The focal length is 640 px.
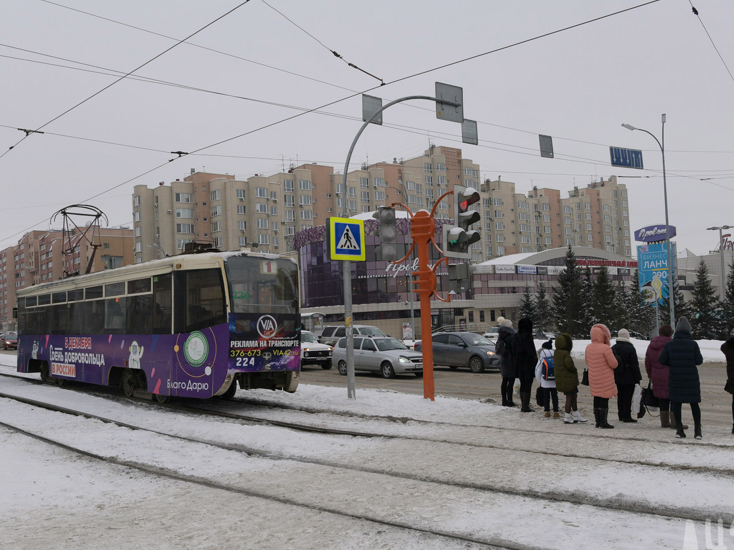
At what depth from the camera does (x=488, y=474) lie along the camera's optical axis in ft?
23.5

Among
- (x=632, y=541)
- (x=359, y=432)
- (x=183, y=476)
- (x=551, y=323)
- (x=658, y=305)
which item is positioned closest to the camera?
(x=632, y=541)

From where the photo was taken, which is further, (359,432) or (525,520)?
(359,432)

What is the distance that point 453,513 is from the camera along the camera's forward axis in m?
5.74

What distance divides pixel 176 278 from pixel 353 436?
16.8ft

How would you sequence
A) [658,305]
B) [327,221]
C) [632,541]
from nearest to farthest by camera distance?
[632,541] < [327,221] < [658,305]

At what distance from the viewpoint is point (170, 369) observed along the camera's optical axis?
41.7 ft

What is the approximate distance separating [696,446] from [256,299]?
776 centimetres

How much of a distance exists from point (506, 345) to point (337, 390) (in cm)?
504

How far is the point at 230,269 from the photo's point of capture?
12.1m

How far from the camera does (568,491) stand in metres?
6.36

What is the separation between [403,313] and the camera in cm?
7187

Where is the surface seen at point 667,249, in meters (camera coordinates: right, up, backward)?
(14.52, 1.20, -31.89)

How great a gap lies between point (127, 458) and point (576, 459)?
18.9 ft

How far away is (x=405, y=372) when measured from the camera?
21.4m

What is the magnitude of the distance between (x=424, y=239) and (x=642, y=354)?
1981 cm

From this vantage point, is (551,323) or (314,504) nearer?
(314,504)

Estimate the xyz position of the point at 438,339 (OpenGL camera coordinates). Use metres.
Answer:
(2.69, -2.45, -24.54)

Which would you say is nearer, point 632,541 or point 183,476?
point 632,541

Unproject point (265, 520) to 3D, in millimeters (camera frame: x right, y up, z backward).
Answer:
(-898, -2171, -5614)

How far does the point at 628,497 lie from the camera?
609 cm

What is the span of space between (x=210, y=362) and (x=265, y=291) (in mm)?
1776

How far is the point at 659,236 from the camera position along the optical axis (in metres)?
35.8
